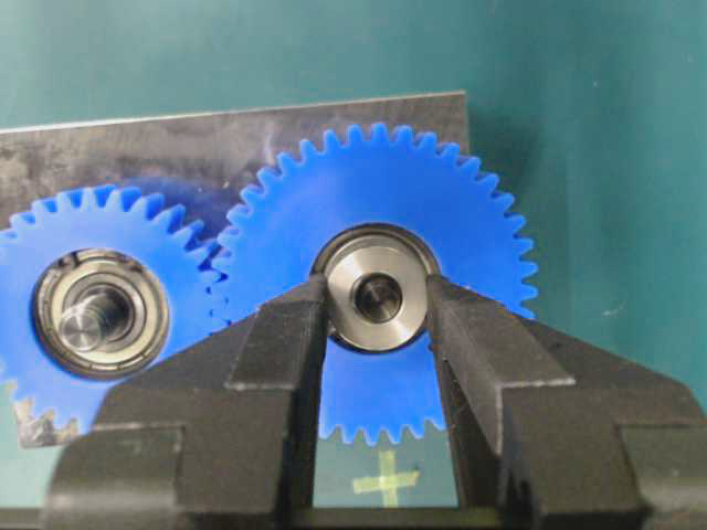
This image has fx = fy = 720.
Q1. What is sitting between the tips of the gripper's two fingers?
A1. A silver metal ring

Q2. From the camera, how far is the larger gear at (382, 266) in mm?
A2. The distance between the lens and the larger gear at (382, 266) is 186 mm.

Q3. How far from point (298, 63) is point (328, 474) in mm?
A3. A straight line from point (328, 474) to point (298, 63) would be 146 mm long.

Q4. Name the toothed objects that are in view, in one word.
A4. Gears

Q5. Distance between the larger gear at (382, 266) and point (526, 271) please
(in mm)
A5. The segment joining the larger gear at (382, 266) and point (526, 271) has a length of 37 mm.

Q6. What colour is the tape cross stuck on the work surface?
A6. Pale yellow

